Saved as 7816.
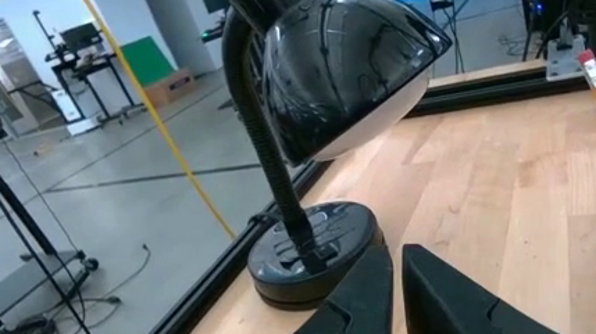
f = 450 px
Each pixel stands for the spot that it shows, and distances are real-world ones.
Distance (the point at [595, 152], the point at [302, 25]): 32.9 cm
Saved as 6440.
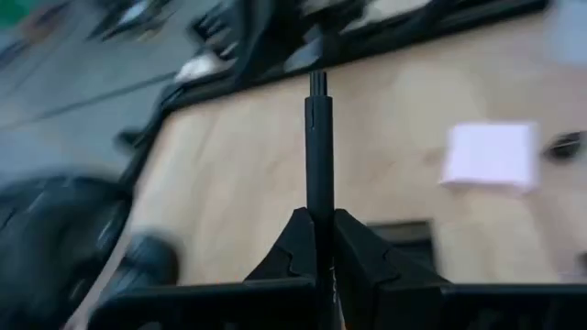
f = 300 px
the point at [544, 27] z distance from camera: 38.7 cm
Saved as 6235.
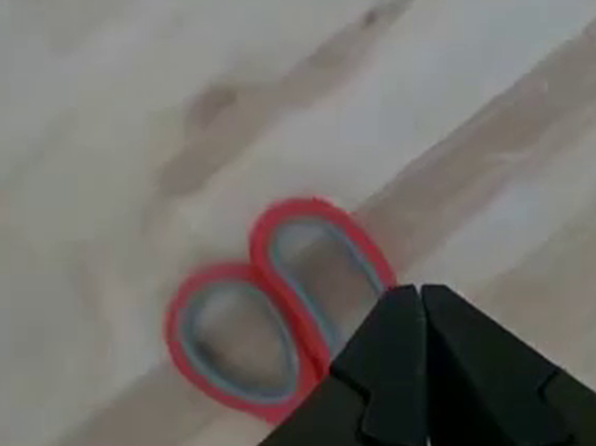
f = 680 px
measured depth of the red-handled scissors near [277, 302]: 22.2 cm
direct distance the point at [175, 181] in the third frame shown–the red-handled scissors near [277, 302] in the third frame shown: 5.1 cm
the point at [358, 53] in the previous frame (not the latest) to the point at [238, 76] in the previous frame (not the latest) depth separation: 23.2 cm
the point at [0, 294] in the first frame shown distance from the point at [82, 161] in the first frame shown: 308.8 cm
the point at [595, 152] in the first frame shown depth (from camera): 41.2 cm
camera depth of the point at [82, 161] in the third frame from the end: 542.1 cm
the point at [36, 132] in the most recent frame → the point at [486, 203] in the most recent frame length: 14.6 cm
